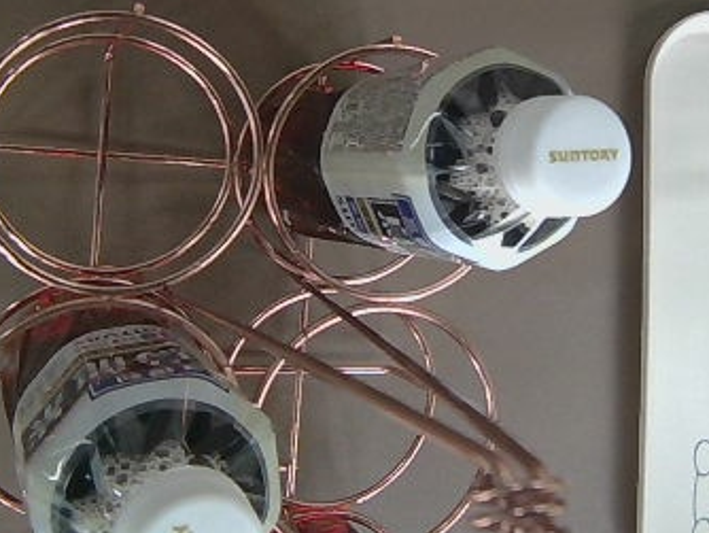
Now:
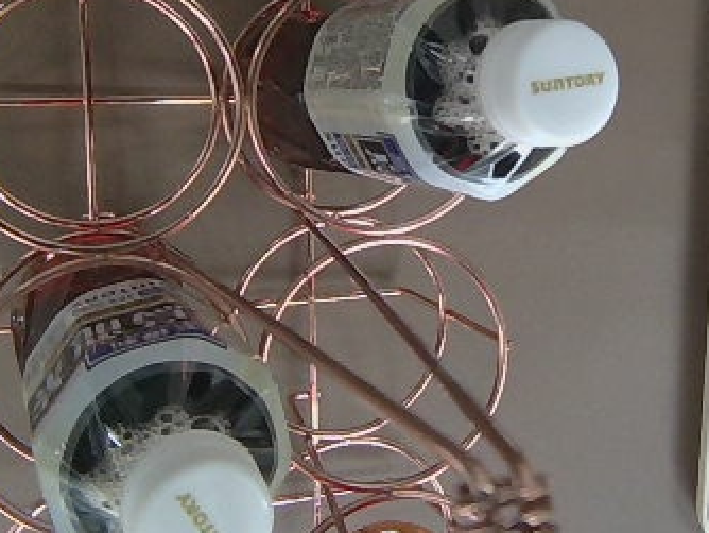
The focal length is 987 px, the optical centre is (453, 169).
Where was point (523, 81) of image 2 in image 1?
moved
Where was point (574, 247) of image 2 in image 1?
[501, 304]
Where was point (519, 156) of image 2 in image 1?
moved
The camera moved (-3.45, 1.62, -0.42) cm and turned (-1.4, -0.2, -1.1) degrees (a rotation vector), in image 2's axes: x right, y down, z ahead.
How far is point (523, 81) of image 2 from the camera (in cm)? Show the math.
In image 1: it moved, so can't triangulate
Depth by eye: about 23.0 cm
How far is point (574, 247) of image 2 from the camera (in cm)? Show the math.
In image 1: (501, 304)
Lens distortion: small
Corrected for the turn = (501, 304) rotated by (1.4, 0.2, 1.1) degrees = (502, 280)
Shift in x = 502 - 574 = -72 px
Pixels from centre = 502 - 453 = 49 px
Depth = (focal length * move right - pixels from centre * move ahead) / shift = (987 * (-3.45) - 49 * (-0.42)) / (-72) = (-3405.15 - (-20.58)) / (-72) = -3384.57 / (-72) = 47.0 cm
